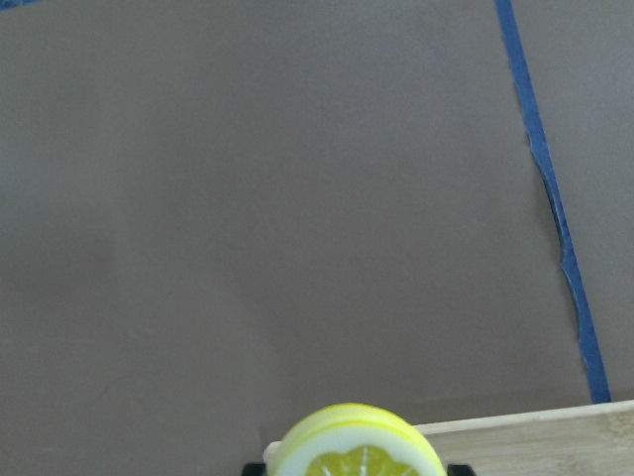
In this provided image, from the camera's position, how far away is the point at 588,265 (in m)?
0.26

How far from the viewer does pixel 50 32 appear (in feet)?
1.09

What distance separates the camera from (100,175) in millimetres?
308

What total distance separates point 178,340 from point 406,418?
14.4cm

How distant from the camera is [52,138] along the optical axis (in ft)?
1.04

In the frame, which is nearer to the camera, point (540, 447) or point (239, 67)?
point (540, 447)

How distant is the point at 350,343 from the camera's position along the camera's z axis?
272 millimetres

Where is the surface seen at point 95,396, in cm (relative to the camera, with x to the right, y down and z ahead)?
(-13.8, 9.9, 28.5)

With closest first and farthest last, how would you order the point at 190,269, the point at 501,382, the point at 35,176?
the point at 501,382
the point at 190,269
the point at 35,176

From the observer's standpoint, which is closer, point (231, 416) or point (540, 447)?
point (540, 447)

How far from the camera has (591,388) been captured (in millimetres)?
250

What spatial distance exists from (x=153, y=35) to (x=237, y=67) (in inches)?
2.69

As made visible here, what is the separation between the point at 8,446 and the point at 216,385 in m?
0.14

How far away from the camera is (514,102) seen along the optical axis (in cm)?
28.1

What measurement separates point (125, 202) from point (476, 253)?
8.89 inches

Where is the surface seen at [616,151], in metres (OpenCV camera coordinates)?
(0.176, -0.050, 0.269)

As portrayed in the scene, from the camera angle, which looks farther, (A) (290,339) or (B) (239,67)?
(B) (239,67)

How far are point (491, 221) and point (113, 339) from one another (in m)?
0.24

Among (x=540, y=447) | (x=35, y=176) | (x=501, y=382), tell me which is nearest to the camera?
(x=540, y=447)

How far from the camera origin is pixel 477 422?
24.5 cm

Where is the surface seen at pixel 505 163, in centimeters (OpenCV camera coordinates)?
(11.3, -4.4, 27.6)

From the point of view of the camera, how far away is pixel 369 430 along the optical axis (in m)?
0.14

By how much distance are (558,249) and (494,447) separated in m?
0.12
